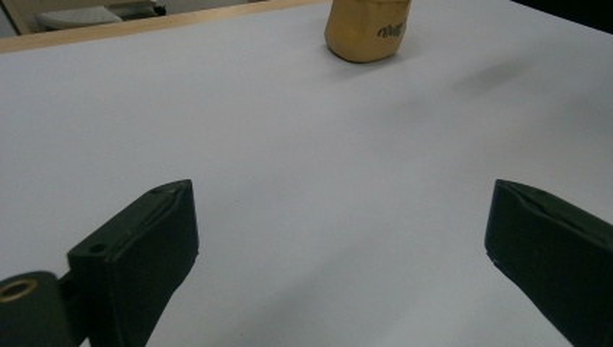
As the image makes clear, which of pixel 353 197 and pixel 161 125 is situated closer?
pixel 353 197

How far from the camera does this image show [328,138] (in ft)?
0.782

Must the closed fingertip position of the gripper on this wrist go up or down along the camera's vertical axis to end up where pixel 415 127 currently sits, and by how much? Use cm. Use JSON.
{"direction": "up", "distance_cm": 4.5}

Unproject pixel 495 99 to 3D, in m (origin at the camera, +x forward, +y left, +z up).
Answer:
(0.300, -0.181, 0.072)

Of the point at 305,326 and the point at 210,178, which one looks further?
the point at 210,178

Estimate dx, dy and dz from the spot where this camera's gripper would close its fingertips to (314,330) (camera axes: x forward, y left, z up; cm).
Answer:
(2.8, 0.6, -6.3)

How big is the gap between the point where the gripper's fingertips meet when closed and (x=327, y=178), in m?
0.095

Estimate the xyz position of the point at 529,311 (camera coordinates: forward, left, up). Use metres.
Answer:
(0.154, -0.111, -0.068)

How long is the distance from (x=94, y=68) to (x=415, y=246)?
306mm

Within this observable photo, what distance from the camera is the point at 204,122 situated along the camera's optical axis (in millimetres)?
240

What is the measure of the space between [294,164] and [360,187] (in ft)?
0.156

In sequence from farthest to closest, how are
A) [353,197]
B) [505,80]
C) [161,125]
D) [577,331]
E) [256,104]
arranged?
[505,80]
[256,104]
[161,125]
[353,197]
[577,331]

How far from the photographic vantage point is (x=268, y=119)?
9.80 inches

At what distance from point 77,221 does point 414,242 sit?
0.187 m

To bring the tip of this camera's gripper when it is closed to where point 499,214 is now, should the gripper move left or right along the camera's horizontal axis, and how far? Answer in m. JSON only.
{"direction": "right", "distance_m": 0.043}

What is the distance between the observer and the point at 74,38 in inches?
14.35

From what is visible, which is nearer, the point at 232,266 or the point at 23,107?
the point at 232,266

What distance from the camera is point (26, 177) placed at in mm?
189

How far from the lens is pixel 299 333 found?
0.458 ft

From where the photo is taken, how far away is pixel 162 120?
9.36 inches

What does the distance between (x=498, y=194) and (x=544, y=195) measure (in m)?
0.010

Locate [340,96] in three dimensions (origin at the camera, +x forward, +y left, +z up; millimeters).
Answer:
(281, -30, 69)

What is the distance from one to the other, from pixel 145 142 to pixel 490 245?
0.705ft

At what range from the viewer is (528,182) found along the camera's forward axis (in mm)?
220

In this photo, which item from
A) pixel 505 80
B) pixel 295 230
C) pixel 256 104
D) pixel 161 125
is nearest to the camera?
pixel 295 230

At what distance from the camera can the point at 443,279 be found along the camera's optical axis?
16.3cm

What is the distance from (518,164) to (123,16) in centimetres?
211.4
